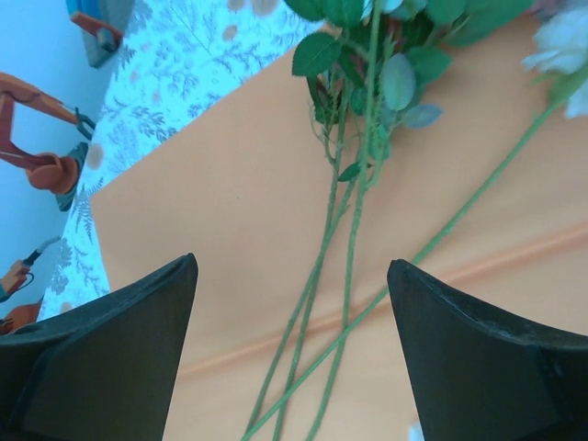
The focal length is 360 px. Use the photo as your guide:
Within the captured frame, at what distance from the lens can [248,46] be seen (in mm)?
411

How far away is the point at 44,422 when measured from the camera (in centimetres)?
6.4

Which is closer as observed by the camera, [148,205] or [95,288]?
[148,205]

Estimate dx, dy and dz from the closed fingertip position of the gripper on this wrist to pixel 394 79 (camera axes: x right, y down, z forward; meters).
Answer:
(0.072, -0.119, 0.109)

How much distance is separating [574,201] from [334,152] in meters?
0.197

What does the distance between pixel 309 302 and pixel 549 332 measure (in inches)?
11.51

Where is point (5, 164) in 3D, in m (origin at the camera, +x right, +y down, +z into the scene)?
(-0.425, -0.079, 0.524)

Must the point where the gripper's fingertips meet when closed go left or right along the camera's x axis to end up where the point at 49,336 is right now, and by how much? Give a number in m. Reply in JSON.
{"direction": "left", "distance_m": 0.044}

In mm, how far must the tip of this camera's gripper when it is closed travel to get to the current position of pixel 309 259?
215

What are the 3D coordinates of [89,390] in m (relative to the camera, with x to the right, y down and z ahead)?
(-0.042, 0.035, 0.073)

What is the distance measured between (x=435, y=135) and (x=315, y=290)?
18.2cm

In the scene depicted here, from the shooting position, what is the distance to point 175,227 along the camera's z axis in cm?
44.8

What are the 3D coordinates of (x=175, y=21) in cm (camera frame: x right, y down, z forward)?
(-15.7, -25.8, 46.8)

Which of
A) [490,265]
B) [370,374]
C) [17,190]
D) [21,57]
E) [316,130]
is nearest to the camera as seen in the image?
[490,265]

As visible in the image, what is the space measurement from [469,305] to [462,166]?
0.237 m

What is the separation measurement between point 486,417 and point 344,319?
0.271 meters

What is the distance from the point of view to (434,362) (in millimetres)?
100

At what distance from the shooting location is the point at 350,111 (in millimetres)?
339

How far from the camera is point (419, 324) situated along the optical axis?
0.367 ft

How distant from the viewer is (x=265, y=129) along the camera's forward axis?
0.394 metres

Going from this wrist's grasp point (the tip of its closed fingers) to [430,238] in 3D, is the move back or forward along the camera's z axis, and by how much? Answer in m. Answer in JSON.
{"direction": "forward", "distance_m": 0.161}

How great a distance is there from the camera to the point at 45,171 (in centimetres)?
57.0

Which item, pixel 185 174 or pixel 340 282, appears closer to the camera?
pixel 340 282

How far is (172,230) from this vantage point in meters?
0.451

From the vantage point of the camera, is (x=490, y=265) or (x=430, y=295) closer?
(x=430, y=295)

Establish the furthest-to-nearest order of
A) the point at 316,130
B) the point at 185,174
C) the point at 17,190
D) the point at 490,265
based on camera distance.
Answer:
the point at 17,190 → the point at 185,174 → the point at 316,130 → the point at 490,265

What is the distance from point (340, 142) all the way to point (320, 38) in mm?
100
